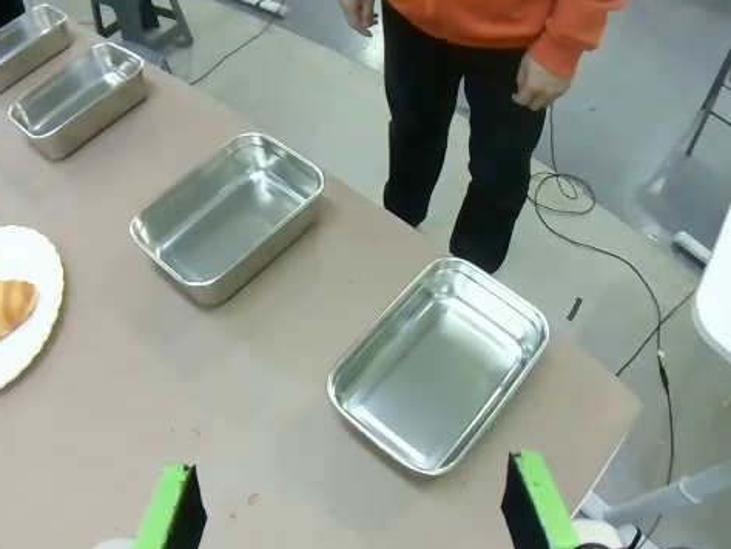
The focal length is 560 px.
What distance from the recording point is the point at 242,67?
2.206 meters

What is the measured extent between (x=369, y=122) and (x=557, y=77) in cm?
125.6

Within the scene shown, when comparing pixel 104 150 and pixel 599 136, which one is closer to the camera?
pixel 104 150

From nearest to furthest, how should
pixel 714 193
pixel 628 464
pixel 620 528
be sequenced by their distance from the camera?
pixel 620 528 → pixel 628 464 → pixel 714 193

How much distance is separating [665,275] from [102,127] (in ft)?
5.526

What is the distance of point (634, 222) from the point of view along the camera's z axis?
1.781 metres

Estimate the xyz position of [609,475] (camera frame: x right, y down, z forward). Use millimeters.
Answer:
(658, 518, 1313)

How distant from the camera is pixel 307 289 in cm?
55.3

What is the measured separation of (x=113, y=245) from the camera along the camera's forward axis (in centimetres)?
57.8

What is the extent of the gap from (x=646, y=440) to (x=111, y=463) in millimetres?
1400

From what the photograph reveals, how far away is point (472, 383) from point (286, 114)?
1741 mm

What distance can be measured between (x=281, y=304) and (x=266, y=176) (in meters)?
0.165

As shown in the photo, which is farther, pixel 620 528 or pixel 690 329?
pixel 690 329

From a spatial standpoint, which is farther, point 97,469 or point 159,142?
point 159,142

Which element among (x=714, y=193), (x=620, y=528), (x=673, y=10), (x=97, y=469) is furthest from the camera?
(x=673, y=10)

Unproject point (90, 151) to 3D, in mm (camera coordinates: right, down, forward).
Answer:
(-358, -168, 660)

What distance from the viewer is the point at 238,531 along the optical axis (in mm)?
423

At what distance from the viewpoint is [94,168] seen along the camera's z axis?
64.2 centimetres

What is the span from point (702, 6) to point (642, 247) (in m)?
2.267

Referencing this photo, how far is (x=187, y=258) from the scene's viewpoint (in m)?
0.570

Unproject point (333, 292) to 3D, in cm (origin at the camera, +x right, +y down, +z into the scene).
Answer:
(-3.1, 1.7, 55.1)

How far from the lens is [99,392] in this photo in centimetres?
48.5

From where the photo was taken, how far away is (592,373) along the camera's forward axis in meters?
0.512
